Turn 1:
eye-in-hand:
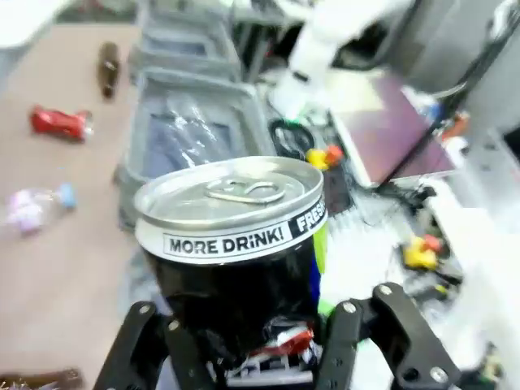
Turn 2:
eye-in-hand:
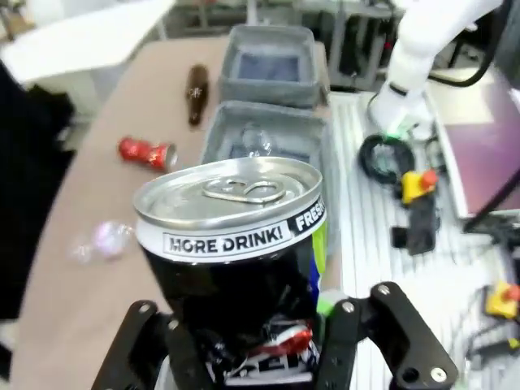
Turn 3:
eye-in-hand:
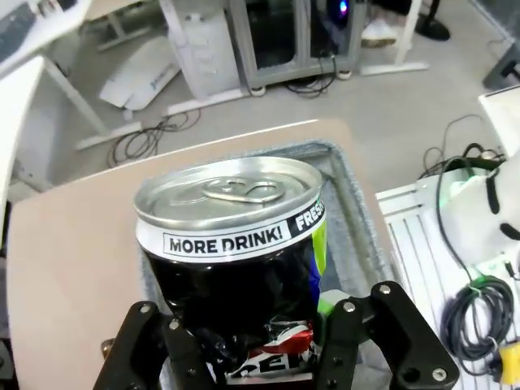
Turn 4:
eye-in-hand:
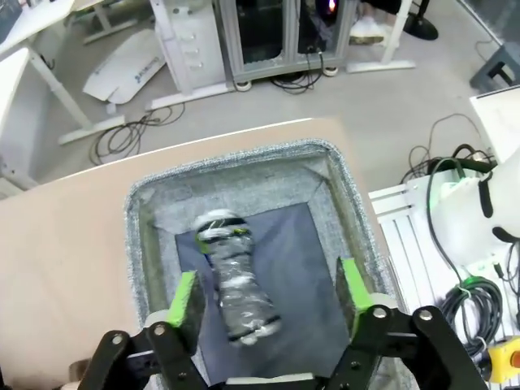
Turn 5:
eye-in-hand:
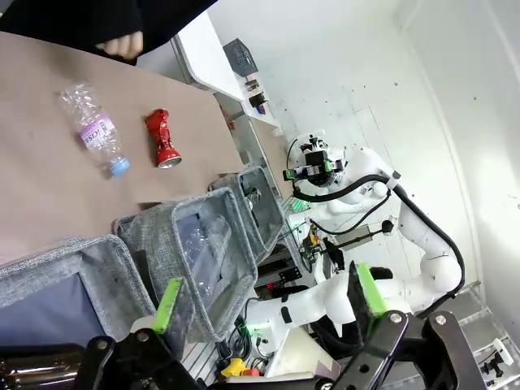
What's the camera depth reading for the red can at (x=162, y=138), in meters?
0.574
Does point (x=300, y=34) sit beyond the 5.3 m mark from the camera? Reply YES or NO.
NO
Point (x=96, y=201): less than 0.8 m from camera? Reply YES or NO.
YES
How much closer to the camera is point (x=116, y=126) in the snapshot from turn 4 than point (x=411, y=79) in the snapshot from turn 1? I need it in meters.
1.387
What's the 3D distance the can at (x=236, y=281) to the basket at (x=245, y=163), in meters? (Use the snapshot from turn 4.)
0.116
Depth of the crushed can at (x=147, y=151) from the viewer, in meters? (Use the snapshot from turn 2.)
0.559
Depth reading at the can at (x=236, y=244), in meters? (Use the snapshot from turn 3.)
0.084
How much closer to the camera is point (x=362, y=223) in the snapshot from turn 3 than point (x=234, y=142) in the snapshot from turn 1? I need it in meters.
0.281
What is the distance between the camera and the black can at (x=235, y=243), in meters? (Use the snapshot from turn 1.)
0.083
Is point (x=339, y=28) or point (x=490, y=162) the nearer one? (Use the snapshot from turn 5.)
point (x=490, y=162)
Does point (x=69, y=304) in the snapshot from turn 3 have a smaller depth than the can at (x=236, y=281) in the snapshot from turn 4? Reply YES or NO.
NO
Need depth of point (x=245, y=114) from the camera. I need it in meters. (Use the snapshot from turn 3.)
1.473
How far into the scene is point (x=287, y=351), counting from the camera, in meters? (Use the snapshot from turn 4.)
0.288
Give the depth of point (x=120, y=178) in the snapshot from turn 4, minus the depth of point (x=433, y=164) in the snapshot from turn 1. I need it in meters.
-0.460
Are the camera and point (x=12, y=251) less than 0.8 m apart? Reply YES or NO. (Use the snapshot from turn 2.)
YES
